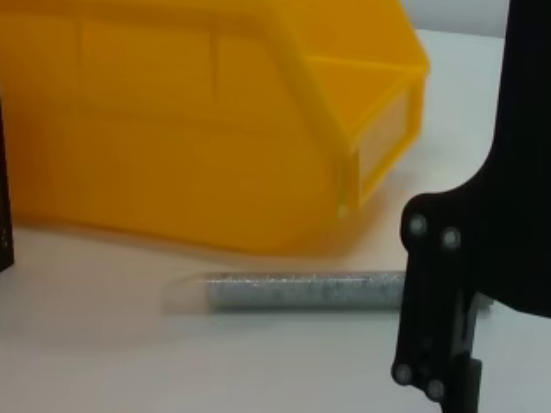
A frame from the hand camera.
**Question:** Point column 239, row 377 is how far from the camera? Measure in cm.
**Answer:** 37.5 cm.

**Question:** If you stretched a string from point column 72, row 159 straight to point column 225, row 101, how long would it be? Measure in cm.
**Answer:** Close to 8.4 cm.

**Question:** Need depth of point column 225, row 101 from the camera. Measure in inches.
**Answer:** Point column 225, row 101 sits about 17.1 in away.

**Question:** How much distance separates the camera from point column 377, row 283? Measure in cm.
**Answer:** Roughly 41.6 cm from the viewpoint.

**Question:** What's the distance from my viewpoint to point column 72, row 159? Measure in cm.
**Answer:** I'd estimate 47.5 cm.

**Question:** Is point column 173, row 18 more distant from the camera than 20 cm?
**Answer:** yes

